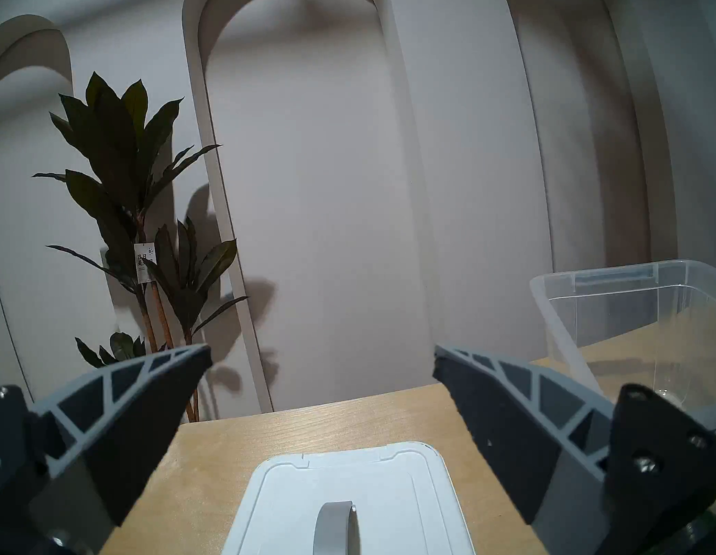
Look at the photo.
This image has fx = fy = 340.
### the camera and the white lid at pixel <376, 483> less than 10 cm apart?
No

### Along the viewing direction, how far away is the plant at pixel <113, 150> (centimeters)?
About 79.4 cm

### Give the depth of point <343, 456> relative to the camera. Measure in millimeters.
About 375 mm

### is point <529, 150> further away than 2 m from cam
No

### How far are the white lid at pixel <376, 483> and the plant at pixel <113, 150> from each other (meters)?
About 1.000 m

